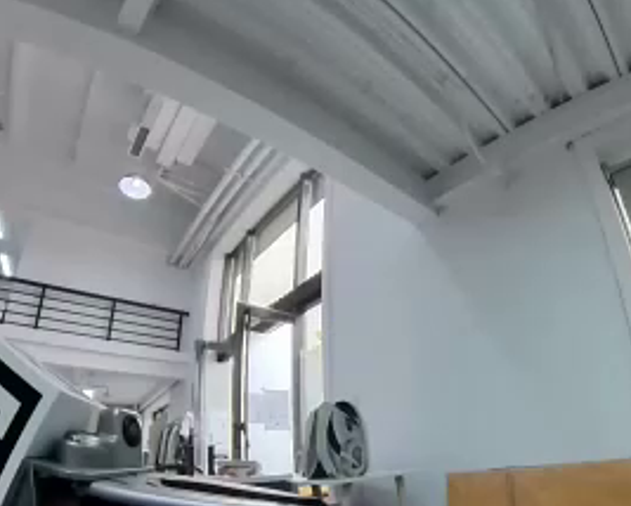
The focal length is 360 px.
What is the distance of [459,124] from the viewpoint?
78.34 inches

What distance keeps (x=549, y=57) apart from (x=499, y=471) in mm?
2120

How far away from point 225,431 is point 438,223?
3.228 meters

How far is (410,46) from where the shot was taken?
170.3 centimetres

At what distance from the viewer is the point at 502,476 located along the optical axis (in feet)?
4.214

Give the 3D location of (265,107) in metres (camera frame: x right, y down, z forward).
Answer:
(-0.251, -0.685, 1.804)

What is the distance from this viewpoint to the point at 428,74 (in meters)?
1.822

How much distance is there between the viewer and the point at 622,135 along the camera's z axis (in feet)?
4.841

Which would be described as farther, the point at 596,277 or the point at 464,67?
the point at 464,67

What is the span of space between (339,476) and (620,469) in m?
1.294

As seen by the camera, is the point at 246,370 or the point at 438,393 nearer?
the point at 438,393

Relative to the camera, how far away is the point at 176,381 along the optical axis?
6817 mm

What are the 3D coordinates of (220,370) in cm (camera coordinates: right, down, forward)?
(-131.0, 148.0, 477.3)

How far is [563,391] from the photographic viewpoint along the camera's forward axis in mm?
1272

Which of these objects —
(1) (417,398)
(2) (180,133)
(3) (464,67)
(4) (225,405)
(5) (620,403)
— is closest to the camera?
(5) (620,403)

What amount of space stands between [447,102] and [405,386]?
5.647 feet

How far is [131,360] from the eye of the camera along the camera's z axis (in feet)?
20.880

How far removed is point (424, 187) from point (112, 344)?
6160mm

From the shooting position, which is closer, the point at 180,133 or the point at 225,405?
the point at 225,405

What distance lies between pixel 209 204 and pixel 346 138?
4483 mm

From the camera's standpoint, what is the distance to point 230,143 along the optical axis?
5547 mm

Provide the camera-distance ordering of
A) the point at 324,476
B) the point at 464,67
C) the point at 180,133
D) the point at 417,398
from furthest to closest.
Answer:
the point at 180,133 > the point at 417,398 > the point at 464,67 > the point at 324,476

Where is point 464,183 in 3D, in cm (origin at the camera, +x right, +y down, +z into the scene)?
(88.0, -46.7, 213.6)
